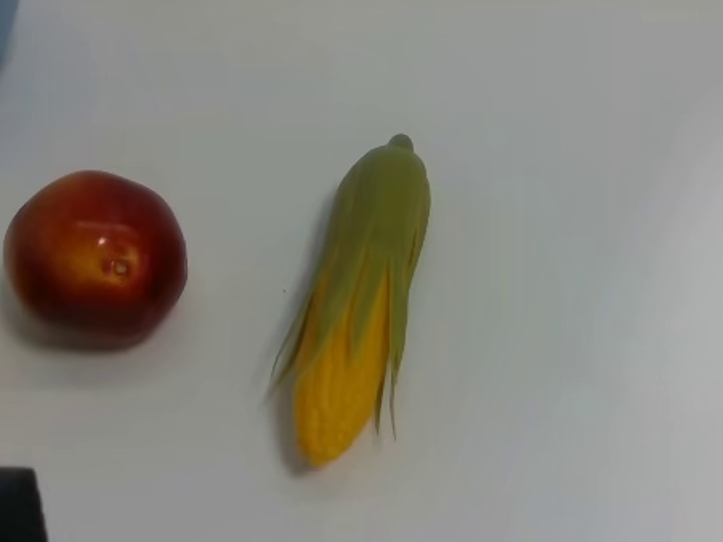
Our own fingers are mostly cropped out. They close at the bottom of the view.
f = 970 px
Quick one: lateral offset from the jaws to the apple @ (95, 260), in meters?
Left: 0.139 m
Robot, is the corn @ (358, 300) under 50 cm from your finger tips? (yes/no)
Yes
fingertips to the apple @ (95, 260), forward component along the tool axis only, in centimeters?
29.5 cm
